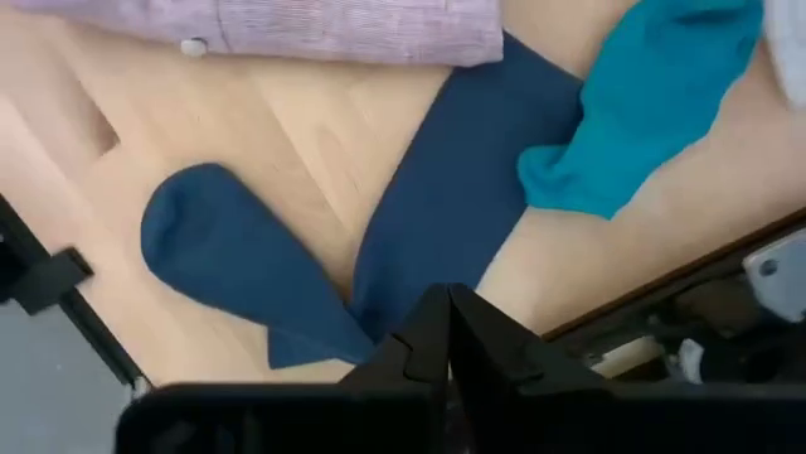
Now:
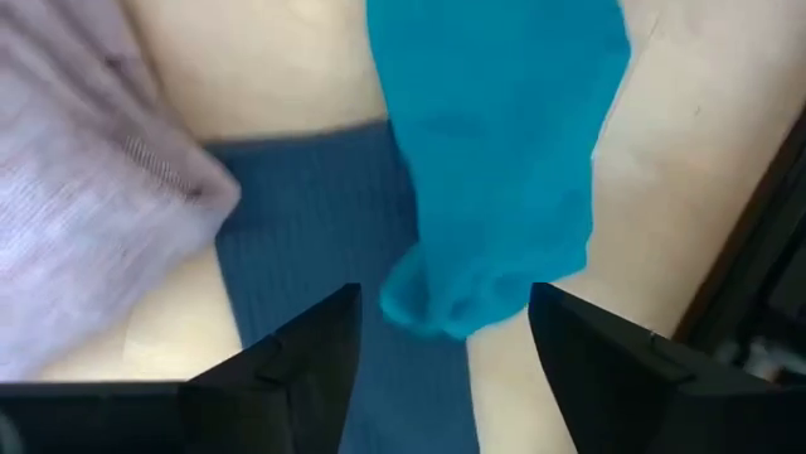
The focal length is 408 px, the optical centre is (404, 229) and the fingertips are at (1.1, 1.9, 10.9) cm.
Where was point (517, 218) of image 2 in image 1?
[607, 163]
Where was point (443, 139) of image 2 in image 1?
[607, 105]
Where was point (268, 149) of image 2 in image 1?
[524, 51]
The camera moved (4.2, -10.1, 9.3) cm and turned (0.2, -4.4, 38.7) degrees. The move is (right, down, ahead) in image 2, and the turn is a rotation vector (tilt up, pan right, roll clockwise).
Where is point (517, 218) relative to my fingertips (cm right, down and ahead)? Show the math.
Match in image 1: (607, 163)
Lens distortion: small
With the camera's turn undone = (607, 163) rotated by (-0.2, 4.4, -38.7) degrees = (555, 35)
Disparity in y = 35 - 218 = -183 px
Pixels from centre = 35 - 229 = -194 px
Depth = (focal length * move down - pixels from centre * move ahead) / disparity = (408 * (-10.1) - (-194) * 9.3) / (-183) = (-4120.8 - (-1804.2)) / (-183) = -2316.6 / (-183) = 12.7 cm
Right of the camera = (x - centre x) * depth / focal length = (517 - 404) * 12.7 / 408 = 3.5 cm
Down from the camera = (y - centre y) * depth / focal length = (218 - 229) * 12.7 / 408 = -0.3 cm
Offset = (right, down, depth) - fingertips = (3.5, -0.3, 12.7) - (1.1, 1.9, 10.9) = (2.4, -2.2, 1.8) cm
Between the fingers? no
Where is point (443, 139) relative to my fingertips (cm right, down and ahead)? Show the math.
Match in image 1: (607, 105)
Lens distortion: small
With the camera's turn undone = (607, 105) rotated by (-0.2, 4.4, -38.7) degrees = (517, -10)
Disparity in y = -10 - 139 = -149 px
Pixels from centre = -10 - 229 = -239 px
Depth = (focal length * move down - pixels from centre * move ahead) / disparity = (408 * (-10.1) - (-239) * 9.3) / (-149) = (-4120.8 - (-2222.7)) / (-149) = -1898.1 / (-149) = 12.7 cm
Right of the camera = (x - centre x) * depth / focal length = (443 - 404) * 12.7 / 408 = 1.2 cm
Down from the camera = (y - centre y) * depth / focal length = (139 - 229) * 12.7 / 408 = -2.8 cm
Offset = (right, down, depth) - fingertips = (1.2, -2.8, 12.7) - (1.1, 1.9, 10.9) = (0.1, -4.7, 1.8) cm
Between the fingers? no
